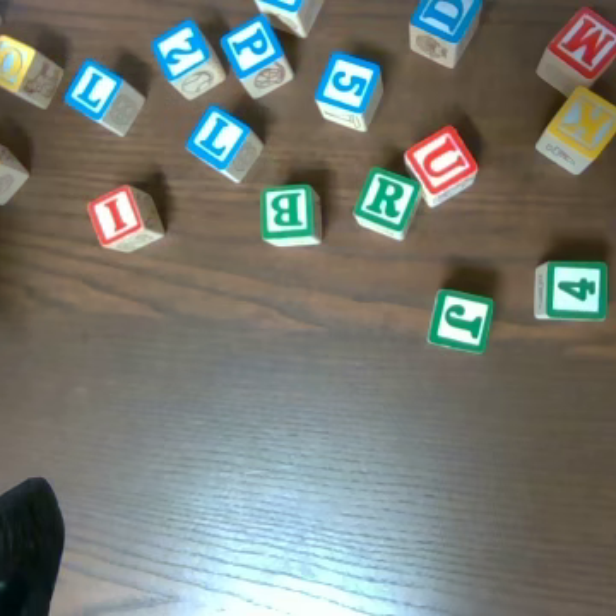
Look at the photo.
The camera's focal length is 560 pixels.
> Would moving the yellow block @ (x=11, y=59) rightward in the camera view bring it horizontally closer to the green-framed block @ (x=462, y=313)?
Yes.
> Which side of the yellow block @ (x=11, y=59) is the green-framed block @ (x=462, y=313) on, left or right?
Right.
